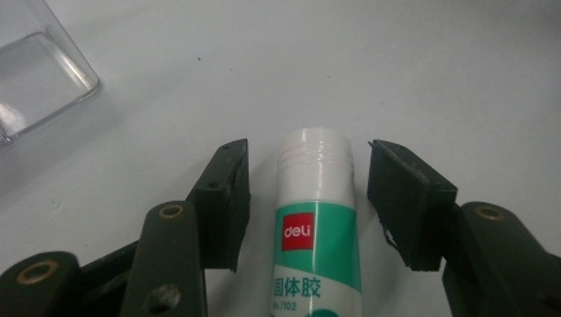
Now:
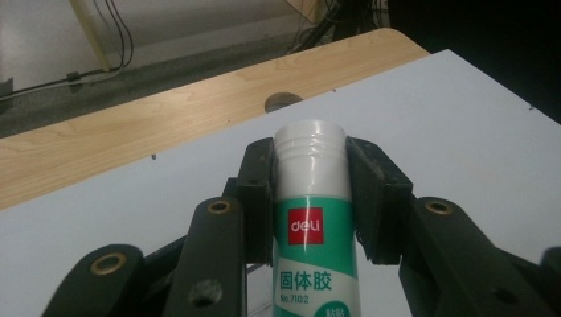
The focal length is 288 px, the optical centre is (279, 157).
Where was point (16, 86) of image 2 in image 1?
out of view
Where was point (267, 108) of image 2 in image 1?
out of view
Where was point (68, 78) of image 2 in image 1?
out of view
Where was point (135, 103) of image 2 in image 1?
out of view
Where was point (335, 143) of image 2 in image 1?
moved
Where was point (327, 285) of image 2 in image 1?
moved
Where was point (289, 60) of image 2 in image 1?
out of view
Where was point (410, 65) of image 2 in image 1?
out of view
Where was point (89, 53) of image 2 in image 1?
out of view
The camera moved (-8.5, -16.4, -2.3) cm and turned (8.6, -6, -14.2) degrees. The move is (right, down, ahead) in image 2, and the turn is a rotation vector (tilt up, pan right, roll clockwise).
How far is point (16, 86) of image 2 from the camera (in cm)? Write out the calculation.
In image 1: out of view, so can't triangulate
Estimated depth ≈ 123.7 cm
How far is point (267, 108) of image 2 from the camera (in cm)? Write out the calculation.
In image 1: out of view, so can't triangulate
Estimated depth ≈ 32.7 cm
